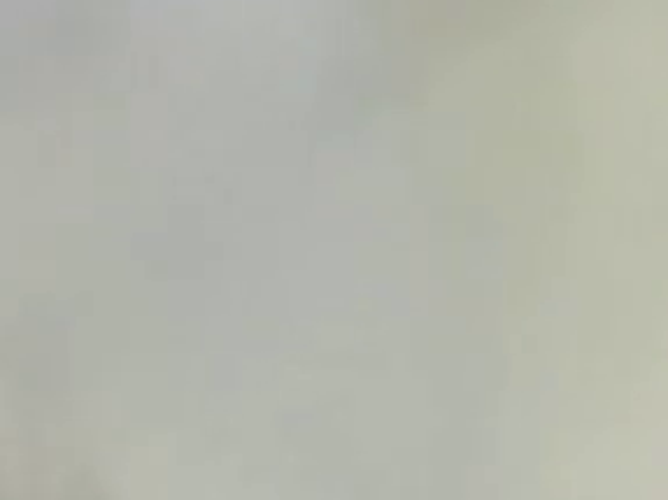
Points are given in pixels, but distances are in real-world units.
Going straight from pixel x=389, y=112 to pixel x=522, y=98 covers 51 mm.
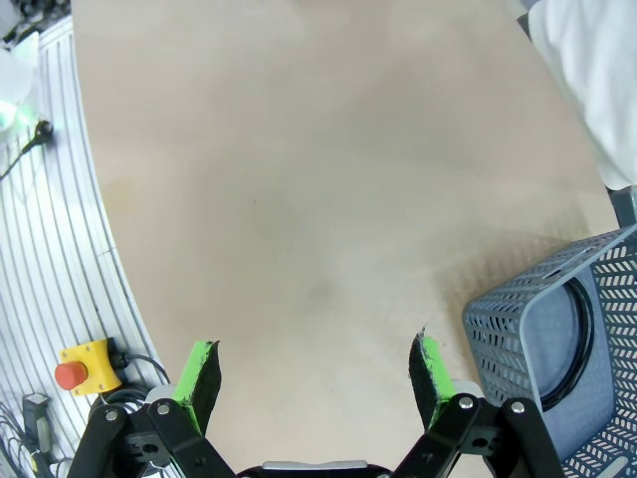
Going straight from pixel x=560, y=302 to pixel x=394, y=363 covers 222 mm.
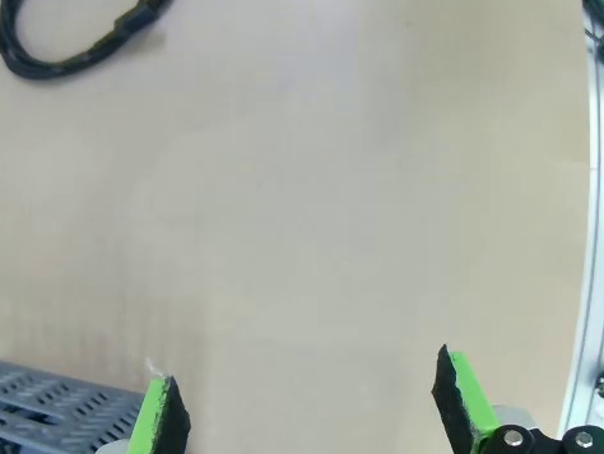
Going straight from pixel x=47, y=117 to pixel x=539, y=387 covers 447 mm.
